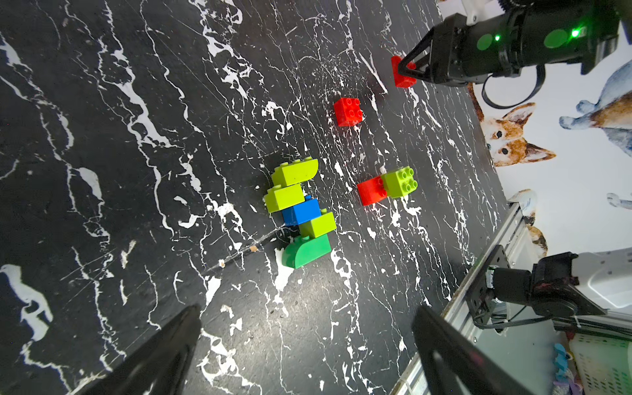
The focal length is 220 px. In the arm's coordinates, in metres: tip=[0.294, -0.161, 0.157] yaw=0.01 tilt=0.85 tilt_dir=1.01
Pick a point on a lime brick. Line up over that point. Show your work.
Lime brick: pixel (295, 173)
Going straight down, the gripper lands at: (232, 278)
Gap right in the picture ≈ 0.049 m
Gap up in the picture ≈ 0.097 m
Picture right, in the arm's axes = (cos(yaw), sin(yaw)) = (cos(0.01), sin(0.01)) = (1.000, 0.010)
Picture up, in the arm's axes = (-sin(yaw), cos(yaw)) = (-0.010, 1.000)
Move = gap right × picture right + gap up × picture up = 0.049 × (1.000, 0.010) + 0.097 × (-0.010, 1.000) = (0.048, 0.097) m
Goal = tip + move = (0.294, -0.161) + (0.048, 0.097) = (0.342, -0.064) m
Distance to move = √(0.048² + 0.097²) = 0.108 m
Lined up already (within 0.02 m)? 0.108 ≥ 0.02, so no
